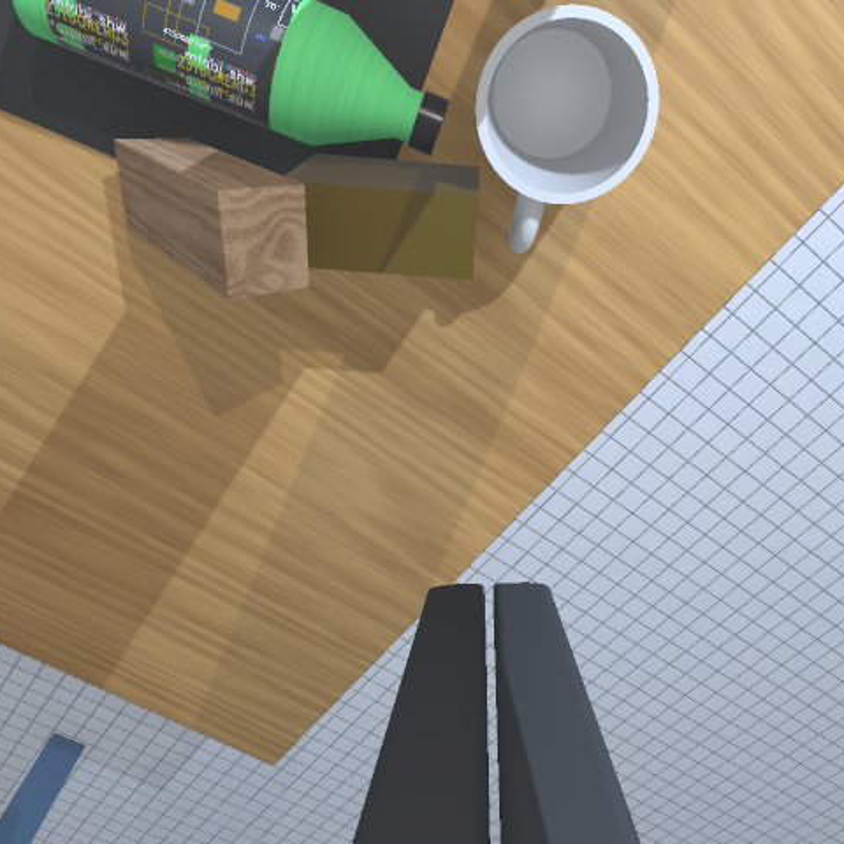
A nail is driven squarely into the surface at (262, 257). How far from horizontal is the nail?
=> 49°
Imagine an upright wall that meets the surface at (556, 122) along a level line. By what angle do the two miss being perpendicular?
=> 0°
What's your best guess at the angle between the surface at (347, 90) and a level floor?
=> 27°
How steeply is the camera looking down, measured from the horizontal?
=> 61°
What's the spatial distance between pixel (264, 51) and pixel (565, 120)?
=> 16.6 centimetres
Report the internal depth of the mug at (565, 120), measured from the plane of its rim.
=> 8.4 centimetres
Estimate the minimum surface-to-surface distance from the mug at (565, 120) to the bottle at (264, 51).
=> 1.5 centimetres
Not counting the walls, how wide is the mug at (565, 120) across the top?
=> 7.4 centimetres
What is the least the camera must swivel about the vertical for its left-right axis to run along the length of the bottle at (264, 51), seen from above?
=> 19°
